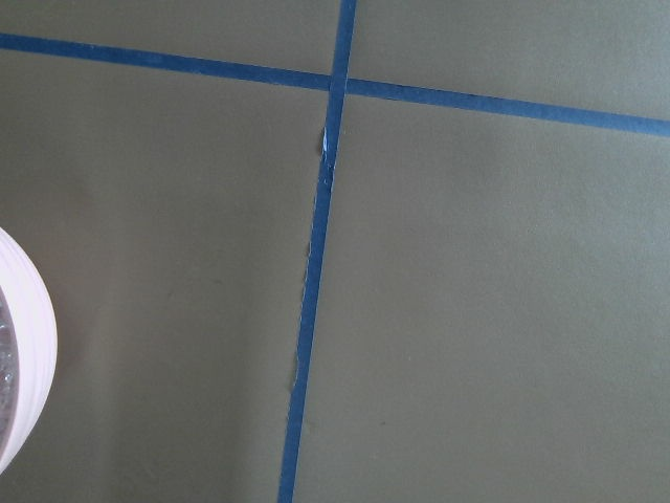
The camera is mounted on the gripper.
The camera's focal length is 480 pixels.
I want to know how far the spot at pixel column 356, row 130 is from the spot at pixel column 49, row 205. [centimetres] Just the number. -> 20.9
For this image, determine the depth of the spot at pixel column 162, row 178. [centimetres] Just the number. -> 32.0
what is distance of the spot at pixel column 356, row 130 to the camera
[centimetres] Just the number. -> 32.2
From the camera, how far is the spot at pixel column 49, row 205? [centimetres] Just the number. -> 31.9
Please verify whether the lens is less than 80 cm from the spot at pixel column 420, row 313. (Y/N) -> Y
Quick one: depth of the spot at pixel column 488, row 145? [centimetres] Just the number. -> 32.4
